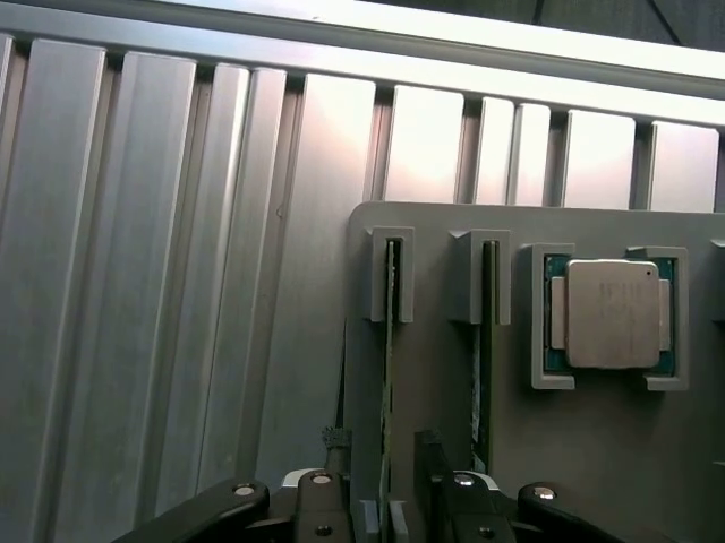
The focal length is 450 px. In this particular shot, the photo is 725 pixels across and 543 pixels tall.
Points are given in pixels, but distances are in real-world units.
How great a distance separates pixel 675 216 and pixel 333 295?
15.3 centimetres

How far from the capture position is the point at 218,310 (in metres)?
0.190

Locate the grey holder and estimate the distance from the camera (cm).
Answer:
[441, 396], 18.3 cm

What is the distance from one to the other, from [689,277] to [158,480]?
243mm

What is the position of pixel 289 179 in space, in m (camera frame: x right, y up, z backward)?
(-0.031, 0.042, -0.194)

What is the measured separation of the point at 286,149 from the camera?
19.6 centimetres

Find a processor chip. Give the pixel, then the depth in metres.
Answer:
(611, 313), 0.174 metres

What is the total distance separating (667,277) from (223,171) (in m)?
0.190

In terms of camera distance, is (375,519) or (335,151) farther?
(335,151)

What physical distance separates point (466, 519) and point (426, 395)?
97 mm

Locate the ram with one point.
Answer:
(387,341)

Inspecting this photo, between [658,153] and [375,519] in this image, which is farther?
[658,153]

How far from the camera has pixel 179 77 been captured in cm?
19.3

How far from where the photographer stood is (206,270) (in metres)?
0.190

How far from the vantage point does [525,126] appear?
0.200 meters

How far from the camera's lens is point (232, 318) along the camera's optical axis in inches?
7.47

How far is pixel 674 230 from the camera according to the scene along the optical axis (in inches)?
7.58

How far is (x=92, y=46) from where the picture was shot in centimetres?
19.2

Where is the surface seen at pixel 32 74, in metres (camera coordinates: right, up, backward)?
(-0.142, 0.088, -0.191)
